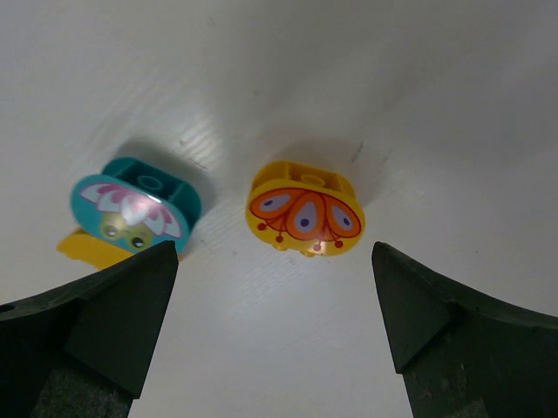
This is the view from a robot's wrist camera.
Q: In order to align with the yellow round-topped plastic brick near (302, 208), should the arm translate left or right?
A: It's right for the yellow round-topped plastic brick near (302, 208).
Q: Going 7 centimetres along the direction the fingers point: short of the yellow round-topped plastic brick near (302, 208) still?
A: No.
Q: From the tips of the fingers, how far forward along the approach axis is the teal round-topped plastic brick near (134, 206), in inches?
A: About 1.2 inches, forward only.
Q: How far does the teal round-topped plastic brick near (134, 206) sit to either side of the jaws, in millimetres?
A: Estimate: 73 millimetres left.
